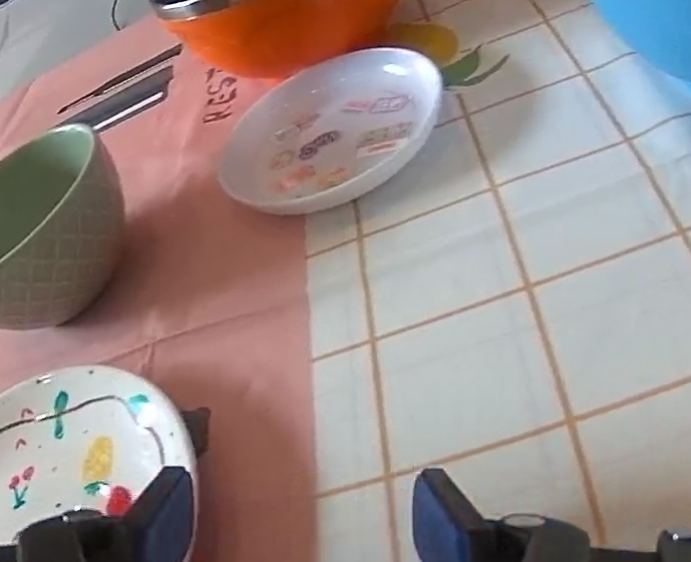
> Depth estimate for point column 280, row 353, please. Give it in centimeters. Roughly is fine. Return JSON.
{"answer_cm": 23}
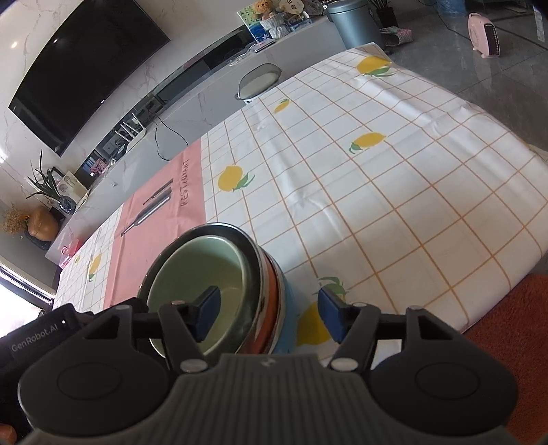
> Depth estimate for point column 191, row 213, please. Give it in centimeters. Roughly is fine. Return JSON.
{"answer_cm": 40}
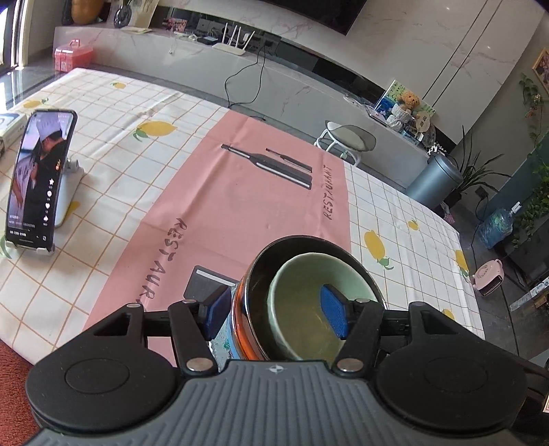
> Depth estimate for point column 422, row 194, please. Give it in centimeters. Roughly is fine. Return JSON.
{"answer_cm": 143}
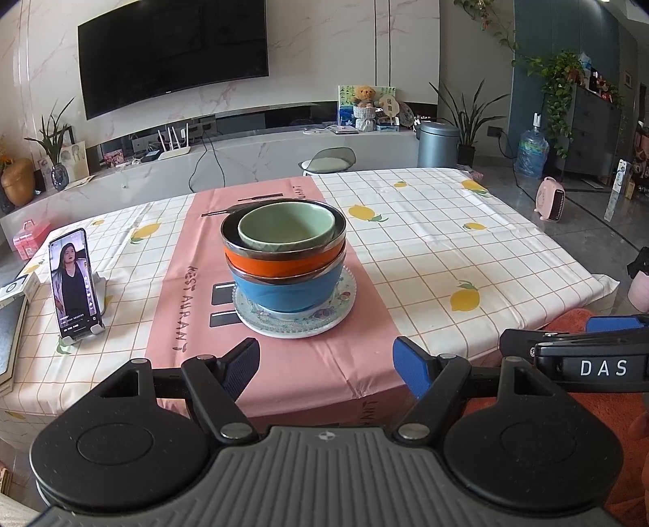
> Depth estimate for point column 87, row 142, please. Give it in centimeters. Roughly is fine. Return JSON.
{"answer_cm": 140}
